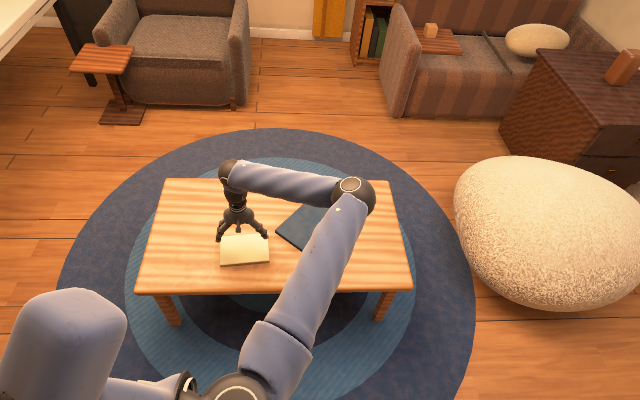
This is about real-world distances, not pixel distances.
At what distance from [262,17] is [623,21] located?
2879mm

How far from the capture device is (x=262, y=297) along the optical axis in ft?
6.182

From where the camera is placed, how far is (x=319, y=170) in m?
2.503

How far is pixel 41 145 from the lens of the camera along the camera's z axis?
2460mm

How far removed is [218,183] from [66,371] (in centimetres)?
139.2

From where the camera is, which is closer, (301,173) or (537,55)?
(301,173)

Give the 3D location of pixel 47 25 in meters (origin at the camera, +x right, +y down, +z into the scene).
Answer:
(-2.514, -1.610, 3.418)

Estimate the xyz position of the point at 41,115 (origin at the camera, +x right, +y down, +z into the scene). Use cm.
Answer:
(-199.1, -60.4, 264.8)

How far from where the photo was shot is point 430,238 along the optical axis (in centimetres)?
221.7

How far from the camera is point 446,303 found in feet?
6.407

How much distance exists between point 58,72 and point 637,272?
402.5cm

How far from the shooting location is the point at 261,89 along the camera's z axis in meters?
3.066

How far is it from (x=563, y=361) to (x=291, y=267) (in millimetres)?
1434

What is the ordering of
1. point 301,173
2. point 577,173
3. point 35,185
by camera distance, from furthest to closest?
point 35,185, point 577,173, point 301,173

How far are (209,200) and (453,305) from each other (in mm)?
1353

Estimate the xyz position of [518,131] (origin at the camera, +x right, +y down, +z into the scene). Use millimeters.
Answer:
(1432, -494, 2673)

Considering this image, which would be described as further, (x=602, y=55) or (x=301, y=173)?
(x=602, y=55)

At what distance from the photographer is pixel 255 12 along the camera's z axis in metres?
3.484

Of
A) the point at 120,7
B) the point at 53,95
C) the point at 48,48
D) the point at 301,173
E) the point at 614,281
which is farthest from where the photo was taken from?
the point at 48,48

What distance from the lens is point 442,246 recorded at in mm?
2186

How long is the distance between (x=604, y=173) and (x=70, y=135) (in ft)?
11.371

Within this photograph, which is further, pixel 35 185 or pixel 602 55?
pixel 602 55

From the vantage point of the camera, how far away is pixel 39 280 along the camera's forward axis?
6.109 ft
